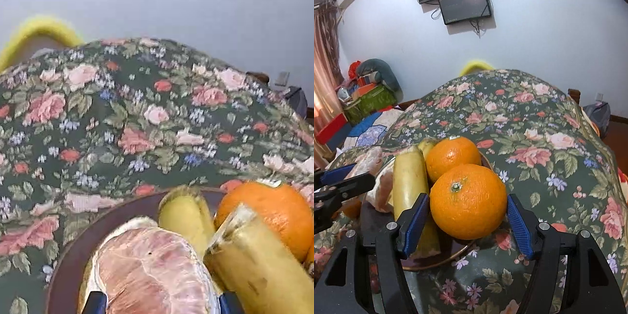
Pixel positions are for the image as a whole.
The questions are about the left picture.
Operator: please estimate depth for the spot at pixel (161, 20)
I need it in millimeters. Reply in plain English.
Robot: The spot at pixel (161, 20) has a depth from the camera of 1323 millimeters.
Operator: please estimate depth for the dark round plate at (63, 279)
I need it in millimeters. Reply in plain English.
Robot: The dark round plate at (63, 279) has a depth from the camera of 166 millimeters.
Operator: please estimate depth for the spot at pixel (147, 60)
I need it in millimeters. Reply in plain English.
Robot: The spot at pixel (147, 60) has a depth from the camera of 531 millimeters.
